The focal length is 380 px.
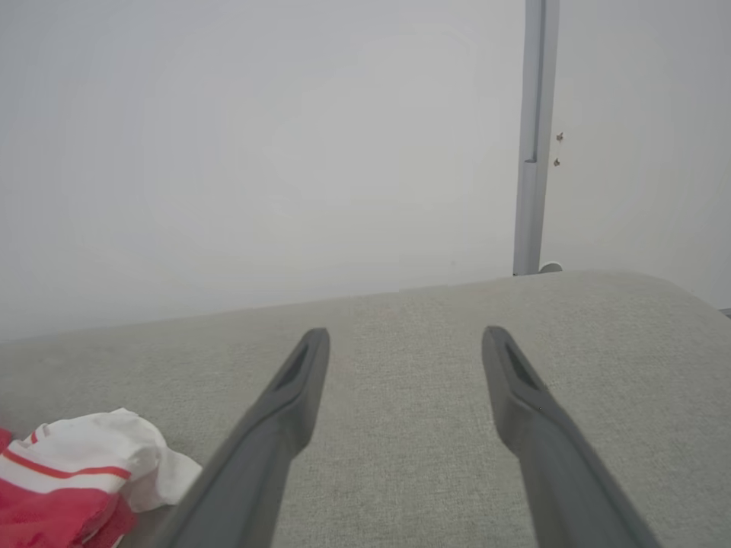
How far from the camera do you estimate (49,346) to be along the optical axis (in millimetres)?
459

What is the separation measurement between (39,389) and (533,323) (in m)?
0.485

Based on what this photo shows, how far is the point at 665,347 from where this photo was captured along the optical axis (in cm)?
30.5

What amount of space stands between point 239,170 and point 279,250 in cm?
12.9

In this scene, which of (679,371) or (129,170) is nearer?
(679,371)

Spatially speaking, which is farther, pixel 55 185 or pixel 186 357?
pixel 55 185

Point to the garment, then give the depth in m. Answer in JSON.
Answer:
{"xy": [57, 488], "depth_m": 0.194}

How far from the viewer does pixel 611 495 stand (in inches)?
2.22

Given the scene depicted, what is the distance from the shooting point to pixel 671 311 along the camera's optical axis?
0.349m

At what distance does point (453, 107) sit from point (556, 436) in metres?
0.519

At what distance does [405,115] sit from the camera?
0.514 metres

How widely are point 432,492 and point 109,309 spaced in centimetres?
61.4

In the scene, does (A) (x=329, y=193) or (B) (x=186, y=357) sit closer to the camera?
(B) (x=186, y=357)

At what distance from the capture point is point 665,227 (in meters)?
0.649

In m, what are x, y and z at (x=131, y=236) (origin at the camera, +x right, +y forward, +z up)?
(-0.344, 0.584, 0.056)

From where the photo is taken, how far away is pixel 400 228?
1.920 feet

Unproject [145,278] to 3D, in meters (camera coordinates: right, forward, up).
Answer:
(-0.340, 0.614, -0.007)

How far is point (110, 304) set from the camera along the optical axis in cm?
63.3
